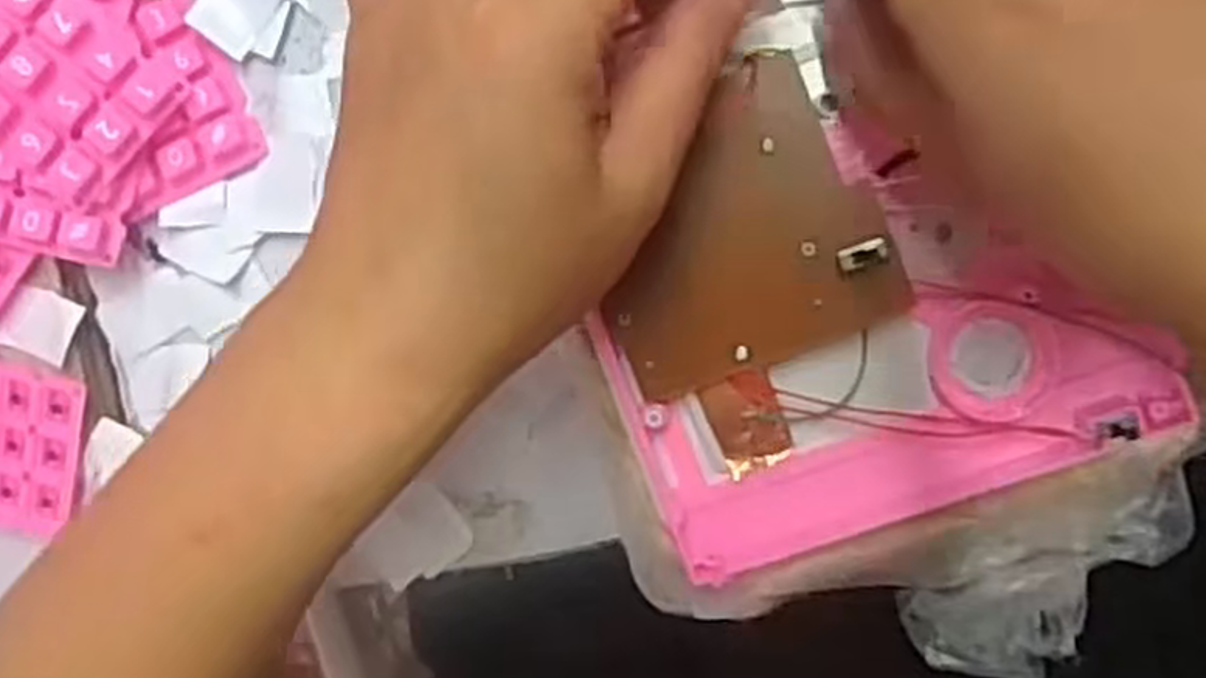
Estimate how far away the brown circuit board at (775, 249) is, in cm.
30.9
